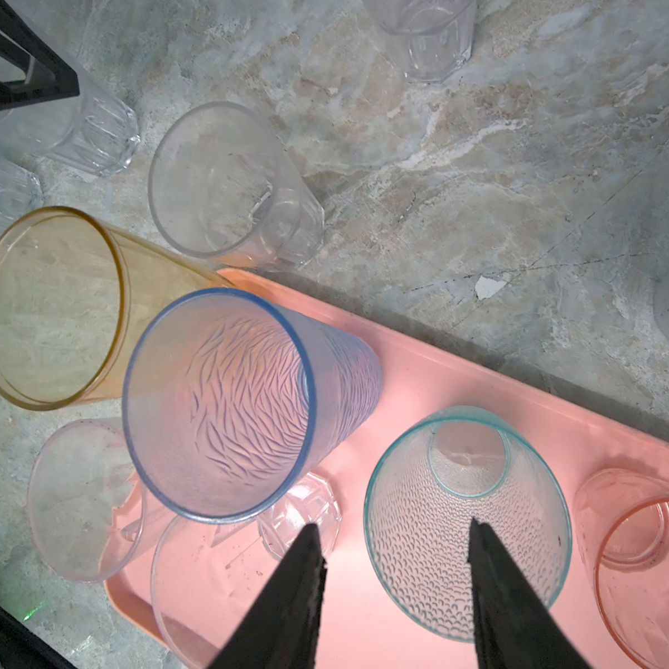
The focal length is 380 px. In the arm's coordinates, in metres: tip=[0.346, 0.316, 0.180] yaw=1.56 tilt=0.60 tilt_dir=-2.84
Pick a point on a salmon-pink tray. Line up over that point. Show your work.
Salmon-pink tray: at (369, 635)
Where the gripper would land: (418, 481)
Offset right in the picture ≈ -0.049 m
Offset up in the picture ≈ -0.131 m
Picture right, in the arm's axes = (cos(yaw), sin(yaw)) = (cos(1.56), sin(1.56)) = (0.011, 1.000)
Picture up, in the arm's axes = (-sin(yaw), cos(yaw)) = (-1.000, 0.011)
Move = offset right × picture right + offset up × picture up = -0.049 × (0.011, 1.000) + (-0.131) × (-1.000, 0.011) = (0.130, -0.050) m
New position = tip + move = (0.346, 0.316) + (0.130, -0.050) = (0.476, 0.266) m
Length of the move = √(0.130² + (-0.050)²) = 0.139 m
Already lined up (within 0.02 m)? 0.139 ≥ 0.02, so no
